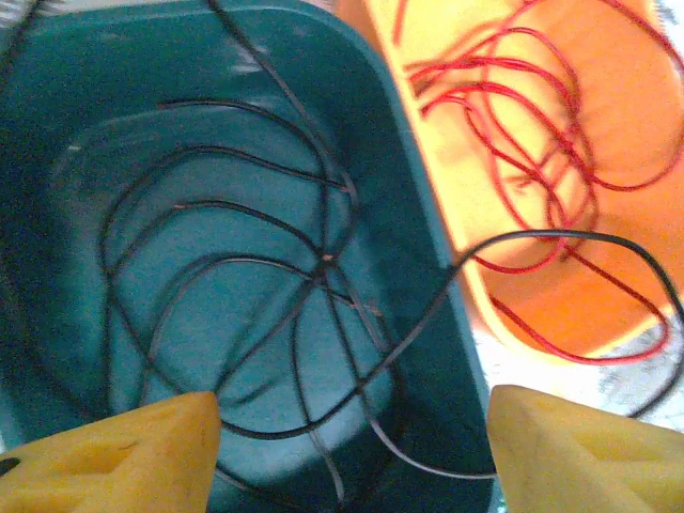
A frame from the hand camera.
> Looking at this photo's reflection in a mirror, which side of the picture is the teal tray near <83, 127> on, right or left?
right
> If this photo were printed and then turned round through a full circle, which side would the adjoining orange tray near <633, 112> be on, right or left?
right
